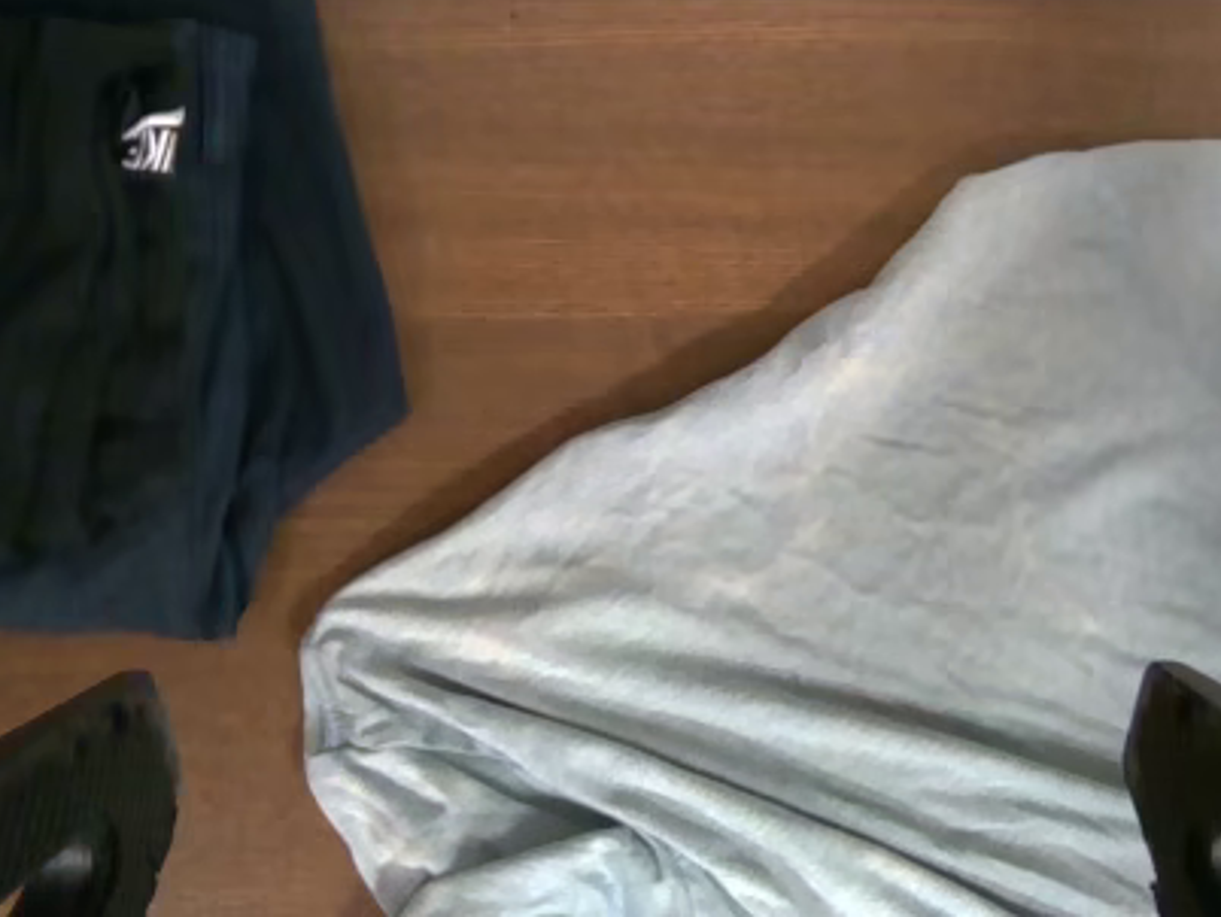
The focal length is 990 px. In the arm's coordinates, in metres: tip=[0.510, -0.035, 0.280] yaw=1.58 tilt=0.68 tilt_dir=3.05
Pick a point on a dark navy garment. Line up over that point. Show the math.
Dark navy garment: pixel (235, 329)
Going straight down, the gripper lands at: (593, 626)
Gap right in the image ~ -0.132 m
Gap up in the image ~ 0.104 m
Image right, in the arm's axes = (cos(yaw), sin(yaw)) = (cos(1.58), sin(1.58)) = (-0.009, 1.000)
Image up, in the arm's axes = (-sin(yaw), cos(yaw)) = (-1.000, -0.009)
Move = gap right * image right + gap up * image up = -0.132 * (-0.009, 1.000) + 0.104 * (-1.000, -0.009) = (-0.103, -0.133) m
Goal = tip + move = (0.510, -0.035) + (-0.103, -0.133) = (0.407, -0.168) m
Distance to move = sqrt((-0.103)**2 + (-0.133)**2) = 0.168 m
Lined up before the move (within 0.02 m)? 0.168 >= 0.02, so no
